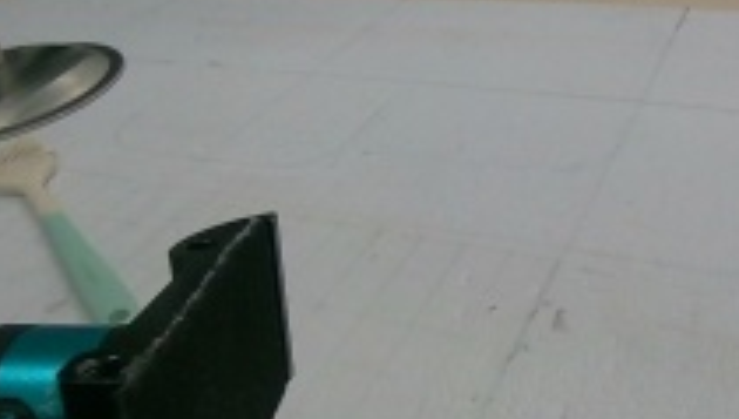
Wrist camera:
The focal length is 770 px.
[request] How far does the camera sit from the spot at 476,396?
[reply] 240 mm.
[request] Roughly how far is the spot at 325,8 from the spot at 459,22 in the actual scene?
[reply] 112 mm.
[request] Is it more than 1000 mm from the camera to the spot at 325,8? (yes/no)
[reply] No.
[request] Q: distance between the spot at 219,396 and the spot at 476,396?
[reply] 168 mm.
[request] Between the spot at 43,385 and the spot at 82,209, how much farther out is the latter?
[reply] 310 mm.
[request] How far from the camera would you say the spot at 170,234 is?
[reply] 354 mm.
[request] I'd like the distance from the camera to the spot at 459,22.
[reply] 504 mm.
